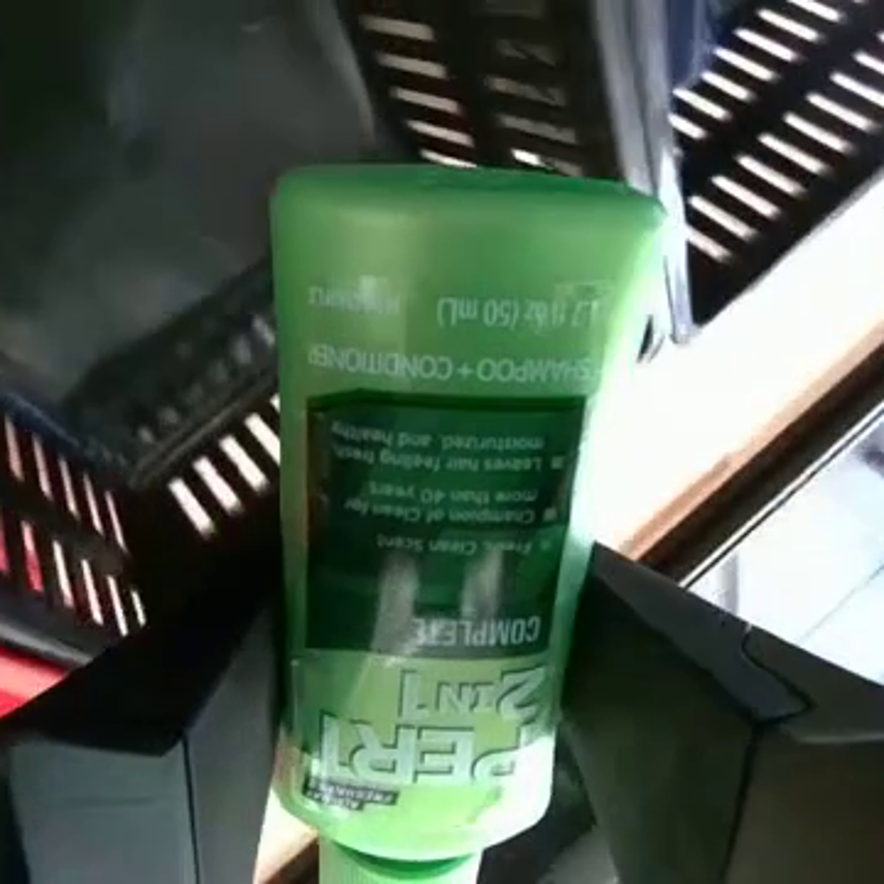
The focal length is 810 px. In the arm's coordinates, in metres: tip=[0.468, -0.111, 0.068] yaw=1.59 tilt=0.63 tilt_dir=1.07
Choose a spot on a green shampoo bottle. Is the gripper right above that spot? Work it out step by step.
Green shampoo bottle: pixel (450, 492)
Spot straight below the gripper: (202, 333)
Error right in the image ≈ -0.011 m, ignoring height (the point only appears right of the landing spot because of the viewpoint)
Error up in the image ≈ 0.031 m, ignoring height (the point only appears below the landing spot because of the viewpoint)
Image right, in the arm's axes = (cos(yaw), sin(yaw)) = (cos(1.59), sin(1.59)) = (-0.019, 1.000)
Image up, in the arm's axes = (-sin(yaw), cos(yaw)) = (-1.000, -0.019)
Move = error right × image right + error up × image up = -0.011 × (-0.019, 1.000) + 0.031 × (-1.000, -0.019) = (-0.031, -0.012) m
New position = tip + move = (0.468, -0.111) + (-0.031, -0.012) = (0.437, -0.123) m
Length of the move = √((-0.031)² + (-0.012)²) = 0.033 m
Lined up (within 0.02 m)? 0.033 ≥ 0.02, so no
